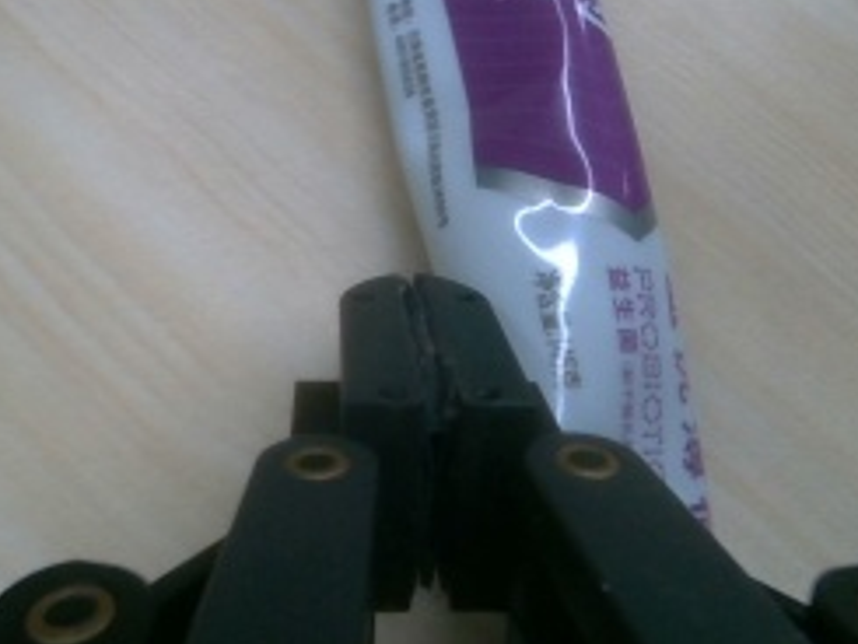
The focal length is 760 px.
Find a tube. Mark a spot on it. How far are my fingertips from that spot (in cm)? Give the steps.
Where the fingertips would meet: at (395, 331), depth ≈ 11.2 cm
Tube: at (513, 78), depth ≈ 12.2 cm
Forward = object depth - fingertip depth = 12.2 - 11.2 = 1.0 cm
Right of the fingertips ≈ 2.0 cm
Down from the fingertips ≈ -4.0 cm
Straight-line distance = sqrt(forward^2 + right^2 + down^2) = sqrt(1.0^2 + 2.0^2 + (-4.0)^2) = 4.6 cm
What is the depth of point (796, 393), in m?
0.130
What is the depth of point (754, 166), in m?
0.144
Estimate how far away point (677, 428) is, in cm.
9.4
